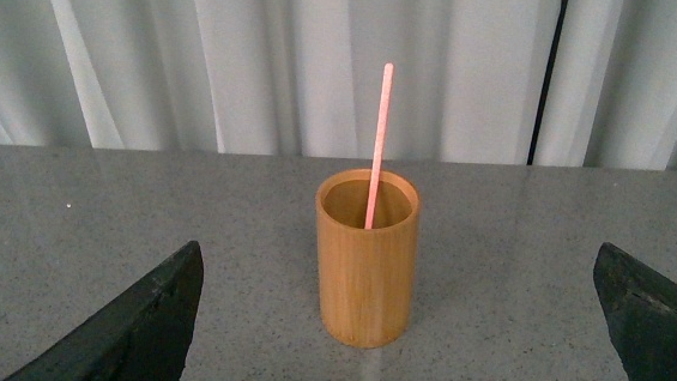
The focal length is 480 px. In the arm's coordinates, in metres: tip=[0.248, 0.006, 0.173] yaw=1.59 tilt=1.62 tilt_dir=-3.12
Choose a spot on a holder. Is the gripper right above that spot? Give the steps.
Holder: at (368, 256)
Where the gripper would land: below the picture
Gap right in the picture ≈ 0.001 m
Gap up in the picture ≈ 0.195 m
Picture right, in the arm's axes = (cos(yaw), sin(yaw)) = (cos(1.59), sin(1.59)) = (-0.019, 1.000)
Picture up, in the arm's axes = (-sin(yaw), cos(yaw)) = (-1.000, -0.019)
Move = gap right × picture right + gap up × picture up = 0.001 × (-0.019, 1.000) + 0.195 × (-1.000, -0.019) = (-0.195, -0.003) m
Target = tip + move = (0.248, 0.006) + (-0.195, -0.003) = (0.053, 0.003) m
Distance to move = √((-0.195)² + (-0.003)²) = 0.195 m
Lined up (within 0.02 m)? 0.195 ≥ 0.02, so no
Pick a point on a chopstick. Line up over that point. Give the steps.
Chopstick: at (380, 144)
Where the gripper would land: below the picture
Gap right in the picture ≈ 0.013 m
Gap up in the picture ≈ 0.275 m
Picture right, in the arm's axes = (cos(yaw), sin(yaw)) = (cos(1.59), sin(1.59)) = (-0.019, 1.000)
Picture up, in the arm's axes = (-sin(yaw), cos(yaw)) = (-1.000, -0.019)
Move = gap right × picture right + gap up × picture up = 0.013 × (-0.019, 1.000) + 0.275 × (-1.000, -0.019) = (-0.275, 0.008) m
Target = tip + move = (0.248, 0.006) + (-0.275, 0.008) = (-0.027, 0.014) m
Distance to move = √((-0.275)² + 0.008²) = 0.275 m
Lined up already (within 0.02 m)? 0.275 ≥ 0.02, so no
